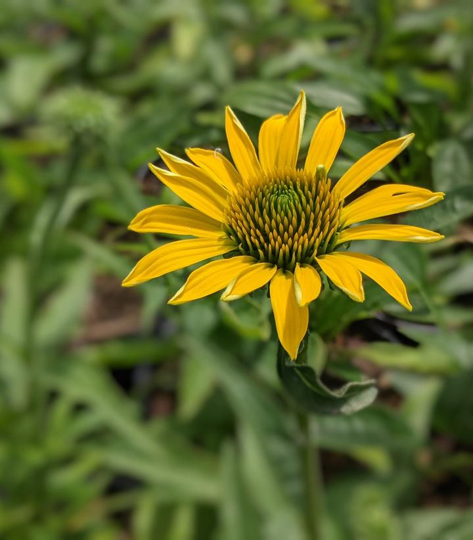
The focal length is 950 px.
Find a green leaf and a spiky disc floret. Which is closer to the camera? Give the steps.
Green leaf: at (410, 357), depth: about 41.9 cm
Spiky disc floret: at (284, 217), depth: about 25.8 cm
Compare the depths: 25.8 < 41.9
Answer: spiky disc floret
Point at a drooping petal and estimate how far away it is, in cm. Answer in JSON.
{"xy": [177, 258], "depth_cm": 24.6}
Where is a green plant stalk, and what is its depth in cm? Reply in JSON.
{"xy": [32, 314], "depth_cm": 45.3}
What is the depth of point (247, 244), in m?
0.259
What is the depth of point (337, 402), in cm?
25.5
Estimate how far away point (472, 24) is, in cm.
48.6
